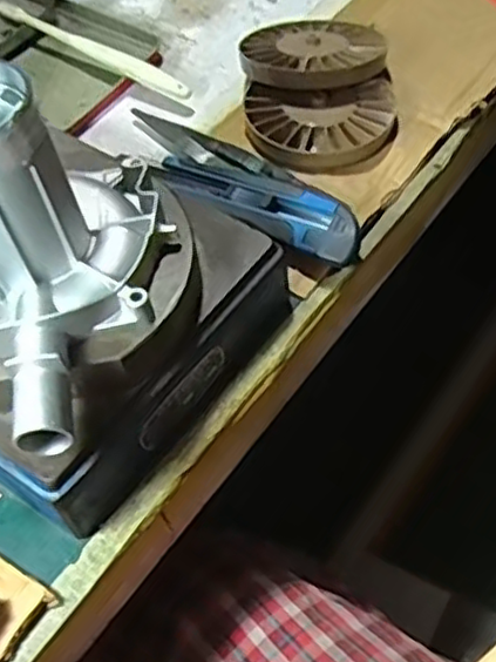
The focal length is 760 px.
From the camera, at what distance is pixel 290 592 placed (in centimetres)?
49.1

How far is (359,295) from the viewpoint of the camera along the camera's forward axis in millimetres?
464

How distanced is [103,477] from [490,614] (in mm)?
772

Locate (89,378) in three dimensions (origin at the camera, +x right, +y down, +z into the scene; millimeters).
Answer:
(-71, 22, 347)

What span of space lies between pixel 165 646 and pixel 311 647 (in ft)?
0.307

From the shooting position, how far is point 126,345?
0.345 metres

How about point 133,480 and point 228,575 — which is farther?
point 228,575

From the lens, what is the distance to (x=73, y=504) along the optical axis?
1.150 feet

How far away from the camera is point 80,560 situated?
36.3 cm

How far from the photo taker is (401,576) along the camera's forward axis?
3.236ft

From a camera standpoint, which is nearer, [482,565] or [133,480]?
[133,480]

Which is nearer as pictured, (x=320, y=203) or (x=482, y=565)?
(x=320, y=203)

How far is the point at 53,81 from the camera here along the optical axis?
56.6 centimetres

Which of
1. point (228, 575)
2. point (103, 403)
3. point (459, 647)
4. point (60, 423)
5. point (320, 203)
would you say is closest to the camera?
point (60, 423)

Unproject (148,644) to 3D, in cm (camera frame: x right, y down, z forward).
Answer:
(-6.4, 20.1, 47.4)

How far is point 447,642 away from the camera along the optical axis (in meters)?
0.952

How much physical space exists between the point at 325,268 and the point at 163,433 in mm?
136

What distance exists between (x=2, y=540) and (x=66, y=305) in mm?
123

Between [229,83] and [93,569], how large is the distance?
34.5cm

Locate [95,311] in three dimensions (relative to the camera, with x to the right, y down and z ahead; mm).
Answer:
(-67, -8, 343)

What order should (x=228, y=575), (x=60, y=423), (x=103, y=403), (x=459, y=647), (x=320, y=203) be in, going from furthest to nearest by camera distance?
(x=459, y=647) → (x=228, y=575) → (x=320, y=203) → (x=103, y=403) → (x=60, y=423)

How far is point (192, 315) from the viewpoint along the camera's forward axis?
371 millimetres

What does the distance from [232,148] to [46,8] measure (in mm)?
207
